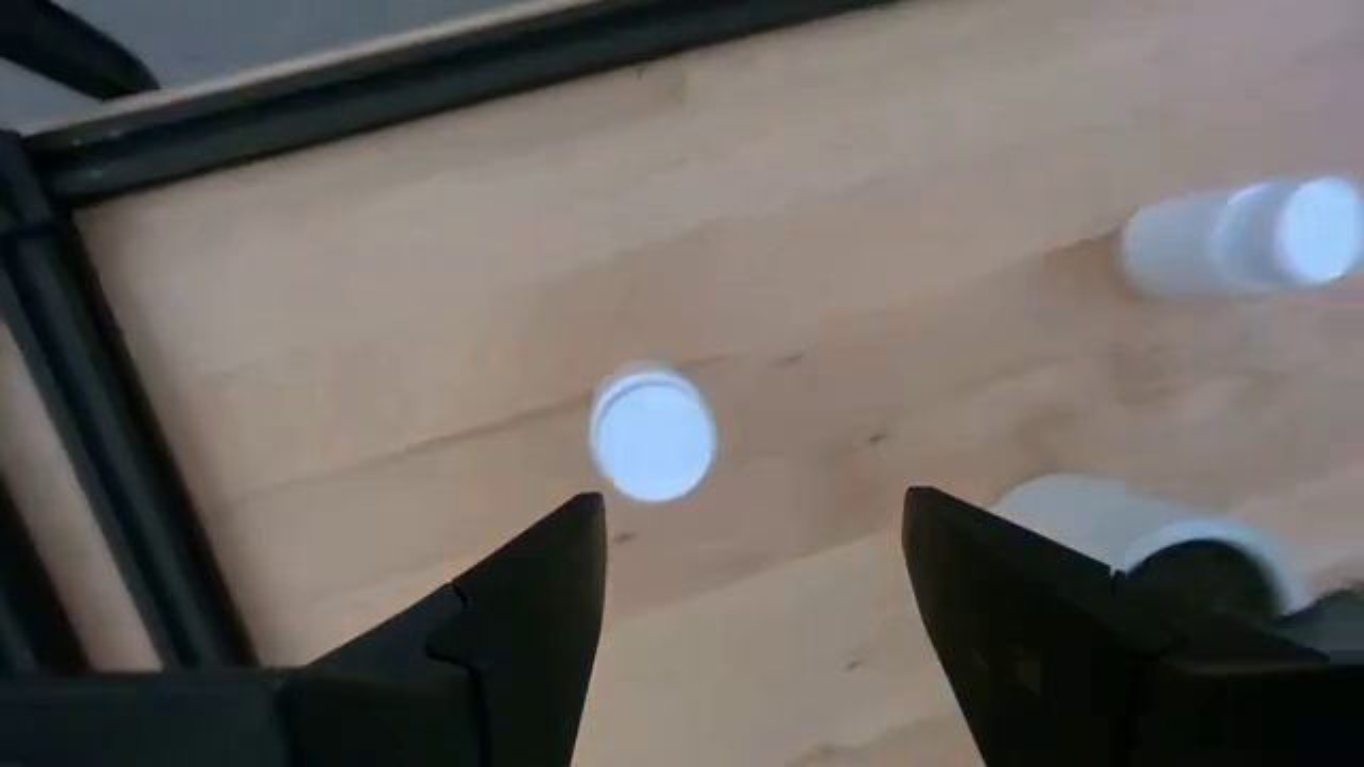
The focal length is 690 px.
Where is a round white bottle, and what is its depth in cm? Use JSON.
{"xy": [1262, 237], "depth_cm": 24.3}
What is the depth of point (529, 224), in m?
0.276
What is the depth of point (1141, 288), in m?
0.305
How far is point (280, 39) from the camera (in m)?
0.249
